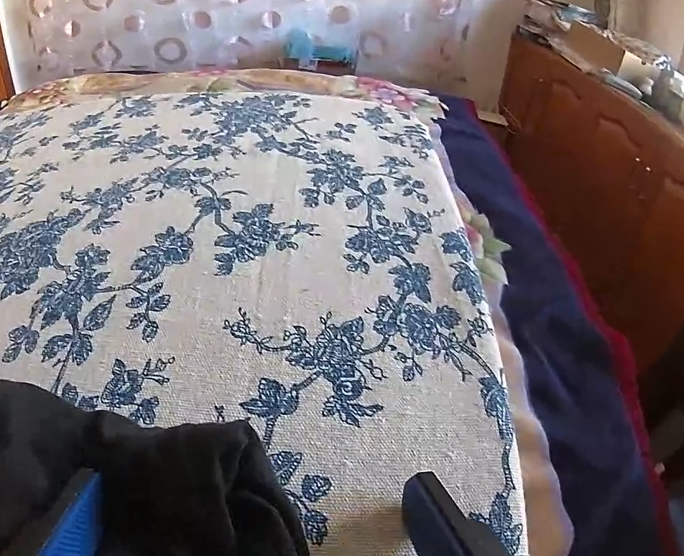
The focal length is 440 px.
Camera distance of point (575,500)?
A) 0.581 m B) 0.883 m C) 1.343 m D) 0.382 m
D) 0.382 m
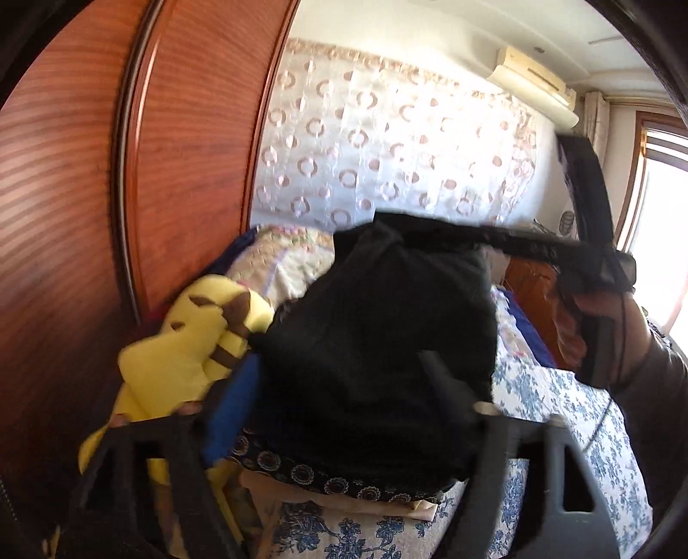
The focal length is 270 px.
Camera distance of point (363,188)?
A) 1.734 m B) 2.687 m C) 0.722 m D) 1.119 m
A) 1.734 m
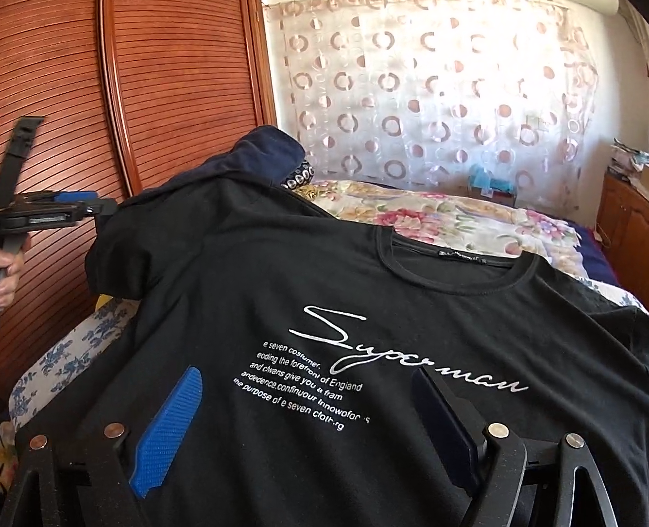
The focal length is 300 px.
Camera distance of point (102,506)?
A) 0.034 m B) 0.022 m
A) 0.034 m
